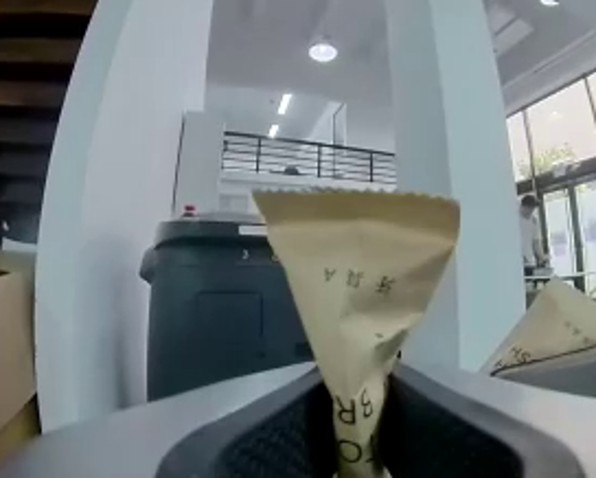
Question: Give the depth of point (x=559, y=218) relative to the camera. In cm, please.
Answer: 521.4 cm.

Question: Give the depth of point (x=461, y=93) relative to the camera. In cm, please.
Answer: 65.8 cm.

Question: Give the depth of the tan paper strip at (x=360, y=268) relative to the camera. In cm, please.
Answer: 8.0 cm.

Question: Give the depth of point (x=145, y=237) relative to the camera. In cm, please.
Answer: 130.5 cm.

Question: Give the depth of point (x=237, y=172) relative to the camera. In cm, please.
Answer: 620.5 cm.

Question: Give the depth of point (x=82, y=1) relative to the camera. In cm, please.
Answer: 130.6 cm.

